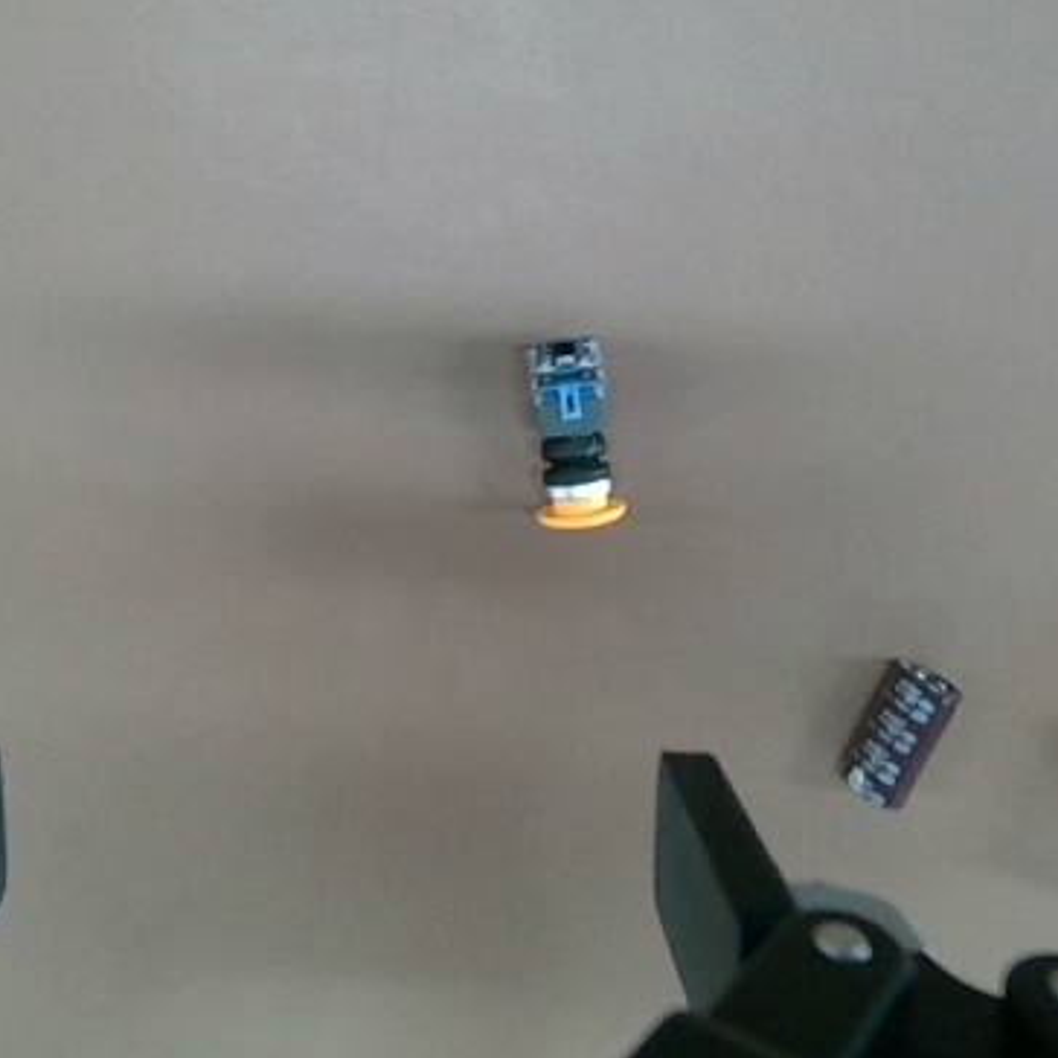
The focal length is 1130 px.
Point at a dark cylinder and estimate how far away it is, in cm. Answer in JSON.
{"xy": [902, 731], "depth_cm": 50.1}
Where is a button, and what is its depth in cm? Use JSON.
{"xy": [571, 437], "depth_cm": 48.2}
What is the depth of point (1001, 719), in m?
0.523
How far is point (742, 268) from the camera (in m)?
0.492
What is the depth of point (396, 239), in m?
0.498
